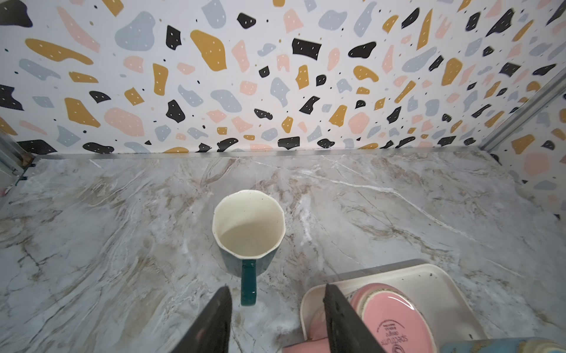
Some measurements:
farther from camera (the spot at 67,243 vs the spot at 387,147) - The spot at 387,147
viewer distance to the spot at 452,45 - 39.2 centimetres
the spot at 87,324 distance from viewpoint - 24.1 centimetres
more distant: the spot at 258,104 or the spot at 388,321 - The spot at 258,104
